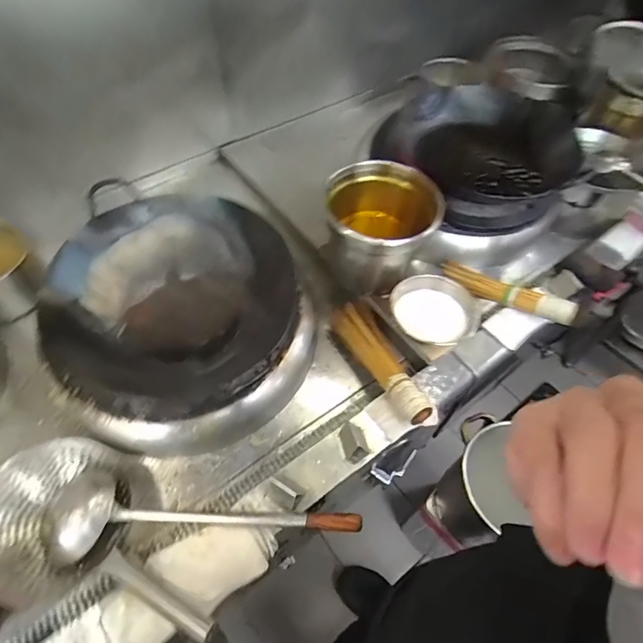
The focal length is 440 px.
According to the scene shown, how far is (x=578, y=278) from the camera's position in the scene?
99.0cm

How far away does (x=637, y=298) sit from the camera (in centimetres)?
138.5

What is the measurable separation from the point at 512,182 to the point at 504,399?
92.4cm

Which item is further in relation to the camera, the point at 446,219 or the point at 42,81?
the point at 42,81

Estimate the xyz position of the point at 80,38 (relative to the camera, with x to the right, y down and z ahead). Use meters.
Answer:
(-0.646, -0.758, 1.178)

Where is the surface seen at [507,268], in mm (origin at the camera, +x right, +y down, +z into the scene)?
(477, -137, 1123)

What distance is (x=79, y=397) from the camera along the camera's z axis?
0.778 m

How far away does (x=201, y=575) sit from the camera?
0.676 metres

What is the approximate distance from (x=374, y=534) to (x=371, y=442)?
772mm

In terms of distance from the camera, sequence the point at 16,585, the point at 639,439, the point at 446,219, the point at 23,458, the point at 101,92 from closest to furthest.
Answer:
1. the point at 639,439
2. the point at 16,585
3. the point at 23,458
4. the point at 446,219
5. the point at 101,92

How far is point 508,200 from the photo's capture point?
102.7 centimetres

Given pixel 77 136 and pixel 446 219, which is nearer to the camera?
pixel 446 219

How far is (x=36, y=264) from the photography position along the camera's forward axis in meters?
0.999

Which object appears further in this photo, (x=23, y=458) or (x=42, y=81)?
(x=42, y=81)

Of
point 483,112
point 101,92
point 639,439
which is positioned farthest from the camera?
point 101,92

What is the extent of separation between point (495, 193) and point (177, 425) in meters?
0.862

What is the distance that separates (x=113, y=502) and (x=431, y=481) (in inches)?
44.51

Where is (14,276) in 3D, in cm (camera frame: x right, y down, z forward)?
(-65.2, -9.6, 93.1)

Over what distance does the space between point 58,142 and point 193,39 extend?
1.708 ft

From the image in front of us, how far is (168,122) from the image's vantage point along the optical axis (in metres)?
1.407

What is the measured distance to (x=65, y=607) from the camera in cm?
70.3

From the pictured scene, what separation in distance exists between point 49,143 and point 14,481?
3.462 ft

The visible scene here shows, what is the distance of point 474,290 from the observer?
3.335 ft
